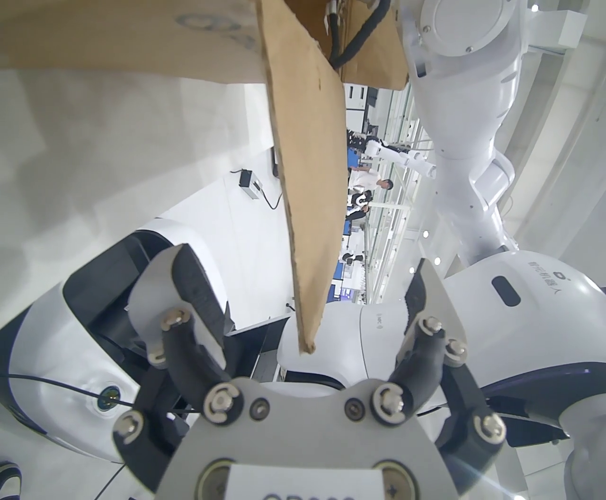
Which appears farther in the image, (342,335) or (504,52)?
(342,335)

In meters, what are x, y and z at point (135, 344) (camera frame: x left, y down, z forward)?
(0.473, 0.258, 0.591)

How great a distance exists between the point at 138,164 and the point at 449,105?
32.4cm

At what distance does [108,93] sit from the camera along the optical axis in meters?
0.158

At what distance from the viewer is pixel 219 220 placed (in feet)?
4.910

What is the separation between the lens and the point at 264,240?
239.5cm

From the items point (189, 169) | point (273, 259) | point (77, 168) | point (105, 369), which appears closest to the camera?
point (77, 168)

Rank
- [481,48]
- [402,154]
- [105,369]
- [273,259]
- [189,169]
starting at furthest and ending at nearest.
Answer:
[273,259]
[402,154]
[105,369]
[189,169]
[481,48]

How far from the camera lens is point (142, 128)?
193mm

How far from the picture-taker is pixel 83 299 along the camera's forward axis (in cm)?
48.4

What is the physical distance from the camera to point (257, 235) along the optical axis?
2.196 metres

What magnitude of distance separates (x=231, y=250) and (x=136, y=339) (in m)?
1.165

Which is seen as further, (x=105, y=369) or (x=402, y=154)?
(x=402, y=154)

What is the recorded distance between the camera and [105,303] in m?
0.547

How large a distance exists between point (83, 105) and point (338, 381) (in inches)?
19.94

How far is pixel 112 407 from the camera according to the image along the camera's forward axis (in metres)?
0.421

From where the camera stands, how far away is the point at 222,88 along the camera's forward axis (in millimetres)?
300

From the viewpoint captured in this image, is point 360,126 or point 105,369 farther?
point 360,126

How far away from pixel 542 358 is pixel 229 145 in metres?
0.552

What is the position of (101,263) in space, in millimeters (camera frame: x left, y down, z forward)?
(513, 32, 533)

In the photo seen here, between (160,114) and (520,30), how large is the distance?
0.337m

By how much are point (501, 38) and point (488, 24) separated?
2.9cm

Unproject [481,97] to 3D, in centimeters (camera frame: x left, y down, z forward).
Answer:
(-18.0, -16.1, 22.3)
